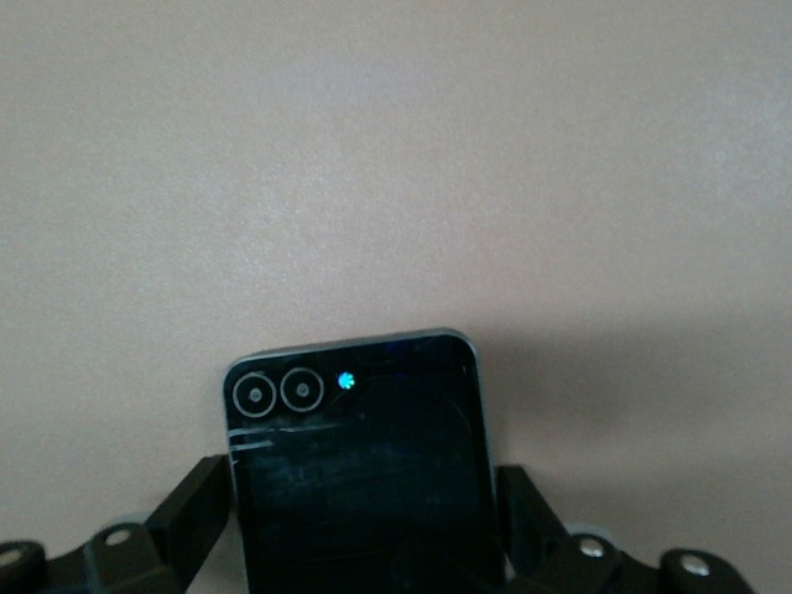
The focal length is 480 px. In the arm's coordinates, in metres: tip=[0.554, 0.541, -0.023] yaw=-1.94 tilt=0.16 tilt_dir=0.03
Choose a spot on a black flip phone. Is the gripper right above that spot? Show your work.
Black flip phone: pixel (359, 469)
Spot straight below the gripper: (367, 473)
Offset right in the image ≈ 0.002 m
Offset up in the image ≈ 0.011 m
Image right, in the arm's axes = (cos(yaw), sin(yaw)) = (cos(-1.94), sin(-1.94)) = (-0.361, -0.933)
Image up, in the arm's axes = (-sin(yaw), cos(yaw)) = (0.933, -0.361)
Move = offset right × image right + offset up × image up = 0.002 × (-0.361, -0.933) + 0.011 × (0.933, -0.361) = (0.010, -0.006) m
Target = tip + move = (0.554, 0.541) + (0.010, -0.006) = (0.564, 0.535) m
Length of the move = √(0.010² + (-0.006)²) = 0.012 m
Lined up (within 0.02 m)? 0.012 < 0.02, so yes
